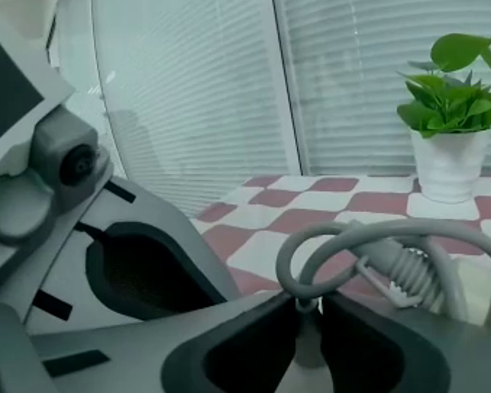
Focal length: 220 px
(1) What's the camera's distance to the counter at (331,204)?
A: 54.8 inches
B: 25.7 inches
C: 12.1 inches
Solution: C
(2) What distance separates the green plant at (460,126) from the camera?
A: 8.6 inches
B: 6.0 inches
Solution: B
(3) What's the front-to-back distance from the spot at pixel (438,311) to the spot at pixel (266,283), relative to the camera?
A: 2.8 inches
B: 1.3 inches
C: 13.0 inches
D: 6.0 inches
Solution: D
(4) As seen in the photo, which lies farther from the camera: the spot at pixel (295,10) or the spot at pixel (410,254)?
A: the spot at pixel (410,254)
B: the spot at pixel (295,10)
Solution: B
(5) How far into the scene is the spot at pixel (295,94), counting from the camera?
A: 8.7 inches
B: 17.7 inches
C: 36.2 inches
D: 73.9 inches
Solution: B
